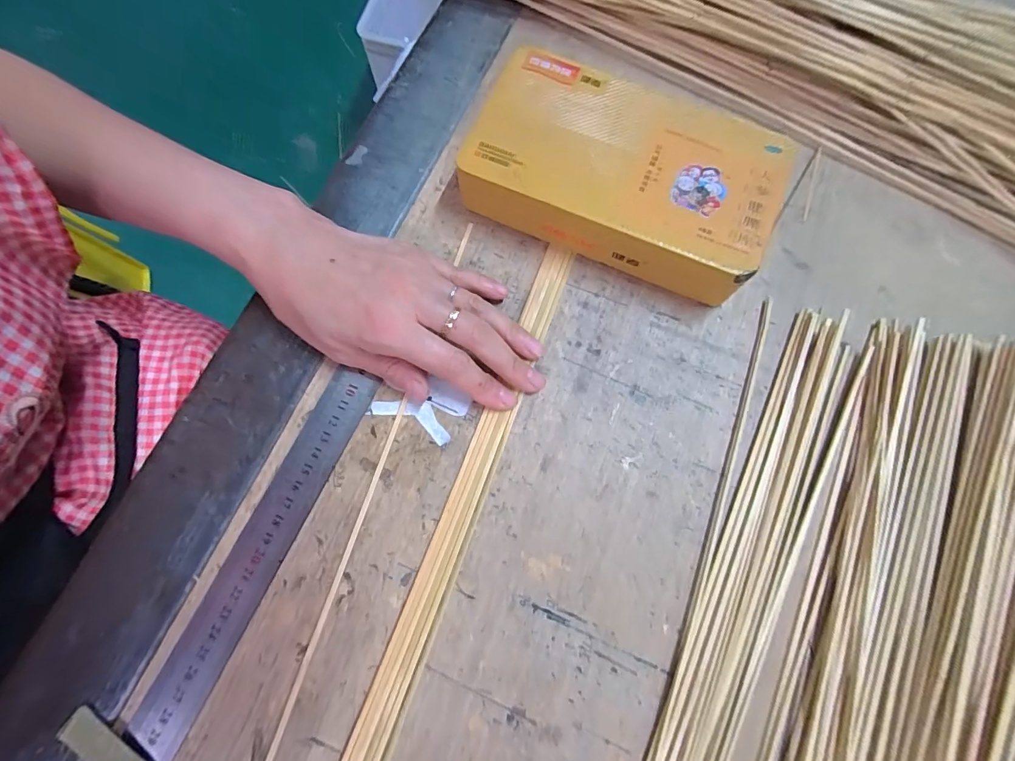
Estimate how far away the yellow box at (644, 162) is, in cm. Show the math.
Edge pixels: (478, 114), (772, 230)
True size ≈ 19.9 cm
Size in pixels = sqrt((772 - 478)^2 + (230 - 114)^2) = 316 px
Focal length ≈ 450 px
Depth = focal length * true size / size in pixels = 450 * 19.9 / 316 = 28.3 cm
